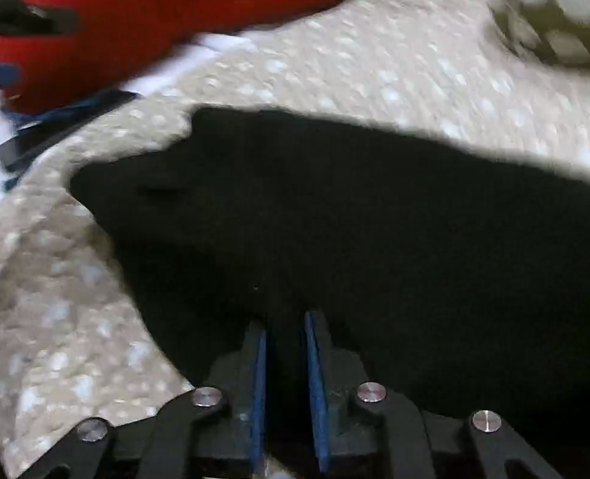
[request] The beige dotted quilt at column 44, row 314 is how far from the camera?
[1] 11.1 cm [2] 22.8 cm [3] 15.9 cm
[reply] [3]
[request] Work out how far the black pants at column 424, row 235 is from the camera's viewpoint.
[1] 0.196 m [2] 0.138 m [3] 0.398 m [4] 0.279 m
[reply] [2]
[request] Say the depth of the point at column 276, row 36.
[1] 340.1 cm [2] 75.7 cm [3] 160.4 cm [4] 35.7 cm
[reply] [4]
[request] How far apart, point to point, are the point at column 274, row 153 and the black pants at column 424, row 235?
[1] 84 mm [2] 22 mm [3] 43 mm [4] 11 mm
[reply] [1]
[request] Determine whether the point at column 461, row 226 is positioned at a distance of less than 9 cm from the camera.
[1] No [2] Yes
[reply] [1]
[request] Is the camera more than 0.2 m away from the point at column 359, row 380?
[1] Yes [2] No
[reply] [2]
